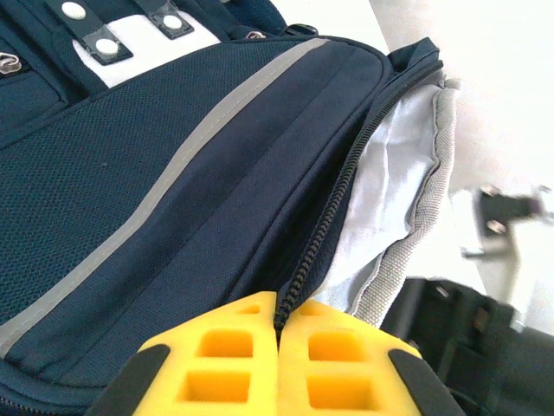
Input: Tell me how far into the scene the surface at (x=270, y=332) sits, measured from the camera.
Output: roughly 6.9 centimeters
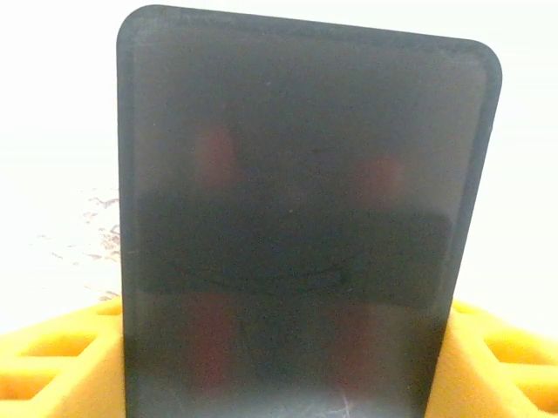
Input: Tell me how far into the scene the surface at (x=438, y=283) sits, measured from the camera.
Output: roughly 7.0 centimeters
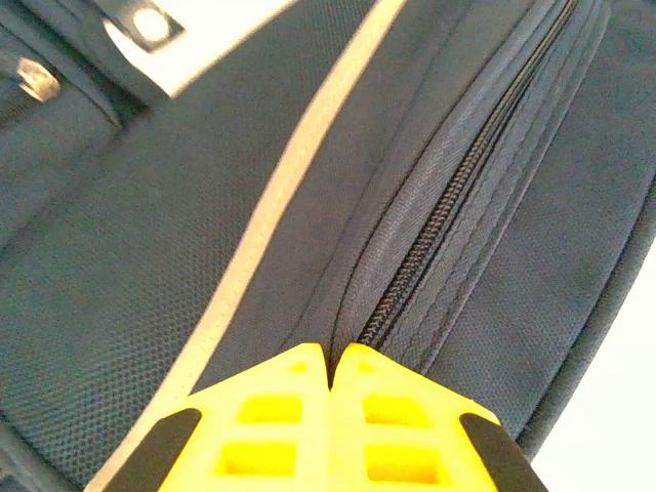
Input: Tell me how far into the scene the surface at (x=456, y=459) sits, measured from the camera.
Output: roughly 5.3 centimeters
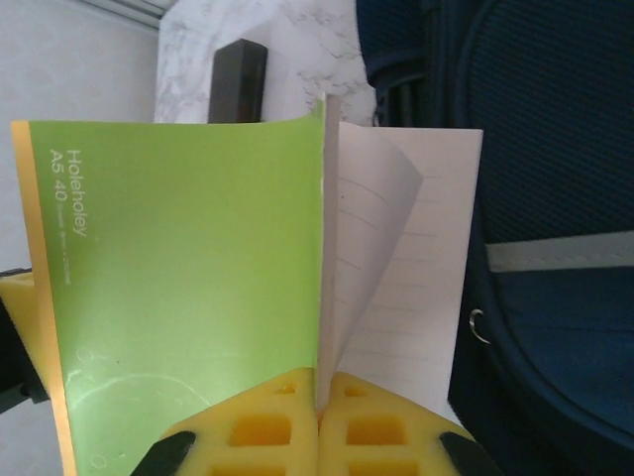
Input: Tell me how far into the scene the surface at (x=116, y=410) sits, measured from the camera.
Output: roughly 13.0 centimeters
